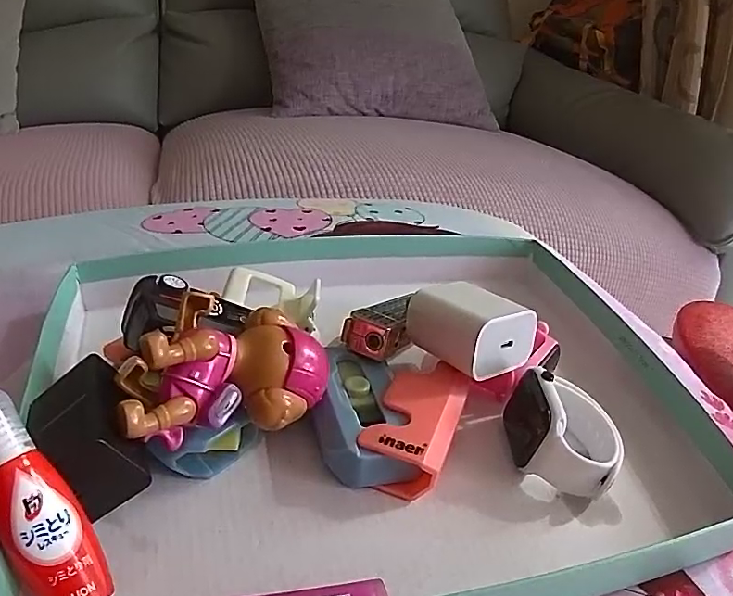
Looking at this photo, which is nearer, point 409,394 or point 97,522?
point 97,522

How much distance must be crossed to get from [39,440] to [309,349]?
0.104m

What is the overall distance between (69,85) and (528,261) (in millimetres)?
890

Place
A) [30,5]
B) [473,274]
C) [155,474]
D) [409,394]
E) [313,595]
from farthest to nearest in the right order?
[30,5]
[473,274]
[409,394]
[155,474]
[313,595]

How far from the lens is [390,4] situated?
3.194ft

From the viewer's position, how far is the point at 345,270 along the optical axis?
0.345 metres

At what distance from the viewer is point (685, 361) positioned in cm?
37.7

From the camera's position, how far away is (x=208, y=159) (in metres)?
0.647

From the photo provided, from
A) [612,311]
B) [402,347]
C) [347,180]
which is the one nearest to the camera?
[402,347]

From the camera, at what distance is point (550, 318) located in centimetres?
34.4

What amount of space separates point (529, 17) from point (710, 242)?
0.912 m

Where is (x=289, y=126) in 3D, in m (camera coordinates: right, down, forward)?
(-0.099, -0.250, 0.792)

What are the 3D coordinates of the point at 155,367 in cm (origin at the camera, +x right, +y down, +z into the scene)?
(-6.9, 2.1, 17.6)

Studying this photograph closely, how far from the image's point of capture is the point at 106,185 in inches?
22.72

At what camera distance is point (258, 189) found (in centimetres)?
58.0

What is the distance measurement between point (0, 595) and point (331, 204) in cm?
41.6

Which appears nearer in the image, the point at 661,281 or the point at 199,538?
the point at 199,538

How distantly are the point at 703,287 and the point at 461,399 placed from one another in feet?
2.418

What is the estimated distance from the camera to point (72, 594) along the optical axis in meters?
0.132

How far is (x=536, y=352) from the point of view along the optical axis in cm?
26.8

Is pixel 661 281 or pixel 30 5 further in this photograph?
pixel 30 5

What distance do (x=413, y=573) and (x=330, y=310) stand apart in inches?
6.66

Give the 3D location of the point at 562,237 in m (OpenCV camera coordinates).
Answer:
(0.238, -0.083, 0.667)
